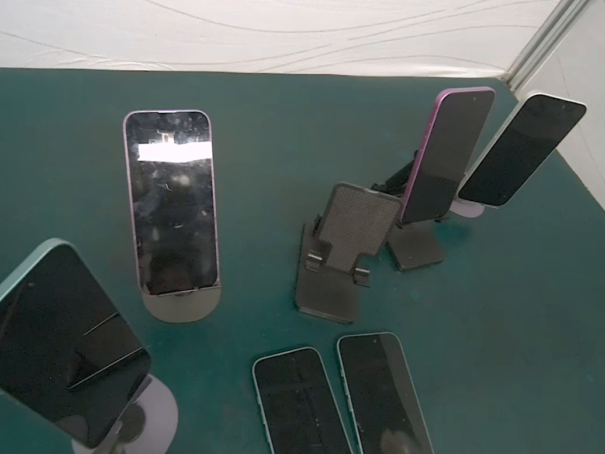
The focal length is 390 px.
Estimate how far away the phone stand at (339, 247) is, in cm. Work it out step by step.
Physical size ~ 13.9 cm
Edges: (313, 314), (364, 188)
Apparent size = sqrt((364 - 313)**2 + (314 - 188)**2) = 136 px
Distance from the camera = focal length * physical size / apparent size = 390 * 13.9 / 136 = 39.9 cm
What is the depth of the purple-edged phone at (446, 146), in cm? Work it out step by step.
Physical size ~ 14.6 cm
Edges: (416, 222), (470, 87)
Apparent size = sqrt((470 - 416)**2 + (222 - 87)**2) = 145 px
Distance from the camera = focal length * physical size / apparent size = 390 * 14.6 / 145 = 39.3 cm
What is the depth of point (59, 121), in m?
0.505
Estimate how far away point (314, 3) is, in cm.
57.6
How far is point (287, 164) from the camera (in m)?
0.537
